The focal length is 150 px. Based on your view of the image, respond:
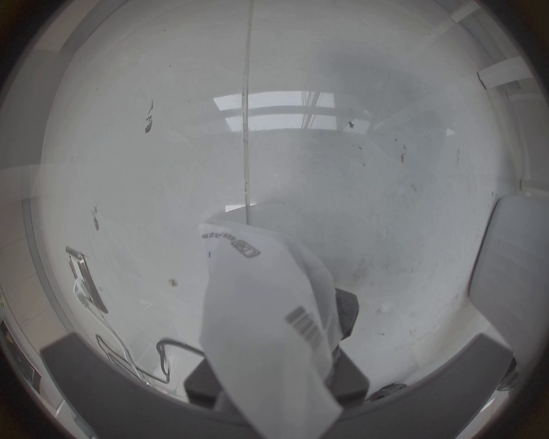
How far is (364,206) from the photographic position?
0.369 feet

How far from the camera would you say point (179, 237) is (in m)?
0.129

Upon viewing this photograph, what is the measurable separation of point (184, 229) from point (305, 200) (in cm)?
11.5

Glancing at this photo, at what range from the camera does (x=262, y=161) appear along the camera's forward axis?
0.114 meters

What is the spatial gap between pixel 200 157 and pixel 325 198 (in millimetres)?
113

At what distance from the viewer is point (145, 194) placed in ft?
0.415

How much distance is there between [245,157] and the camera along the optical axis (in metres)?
0.115

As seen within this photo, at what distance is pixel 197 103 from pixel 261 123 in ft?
0.232

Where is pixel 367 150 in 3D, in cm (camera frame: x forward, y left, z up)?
(10.5, -7.9, 5.8)

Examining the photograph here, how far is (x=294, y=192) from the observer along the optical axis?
117 mm

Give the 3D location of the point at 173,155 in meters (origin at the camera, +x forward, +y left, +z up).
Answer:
(0.119, 0.097, 0.062)

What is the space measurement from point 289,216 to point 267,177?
3.7 centimetres

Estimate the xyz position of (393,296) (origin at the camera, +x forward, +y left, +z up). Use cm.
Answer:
(11.8, -12.6, -8.1)

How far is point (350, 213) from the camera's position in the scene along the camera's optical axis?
0.115 meters

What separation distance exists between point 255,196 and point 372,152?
10.7 centimetres

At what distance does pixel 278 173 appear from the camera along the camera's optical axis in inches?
4.53

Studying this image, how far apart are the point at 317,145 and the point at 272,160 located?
0.128 feet

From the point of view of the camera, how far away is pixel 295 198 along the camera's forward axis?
11.7 centimetres
